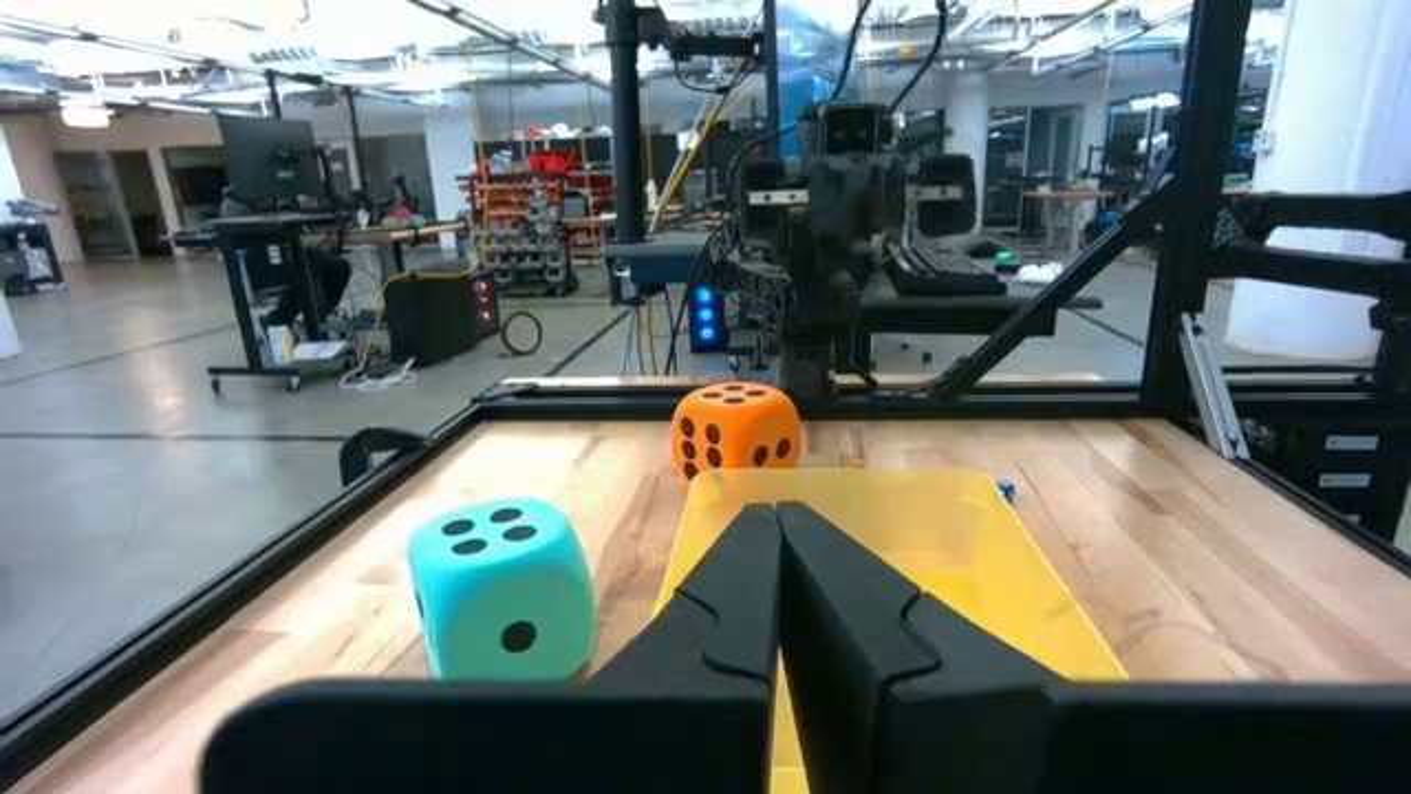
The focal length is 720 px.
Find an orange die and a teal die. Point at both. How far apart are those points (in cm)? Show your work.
Orange die: at (737, 426), depth ≈ 55.2 cm
Teal die: at (501, 581), depth ≈ 34.2 cm
Gap in the image plane ≈ 13.8 cm
Depth gap = 55.2 - 34.2 = 21.0 cm
Total distance = √(gap in the image plane² + depth gap²) = √(13.8² + 21.0²) = 25.1 cm
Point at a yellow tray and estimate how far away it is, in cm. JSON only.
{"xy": [933, 519], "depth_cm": 47.3}
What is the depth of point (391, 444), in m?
0.675
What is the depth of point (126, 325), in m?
5.322
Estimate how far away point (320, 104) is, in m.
5.332
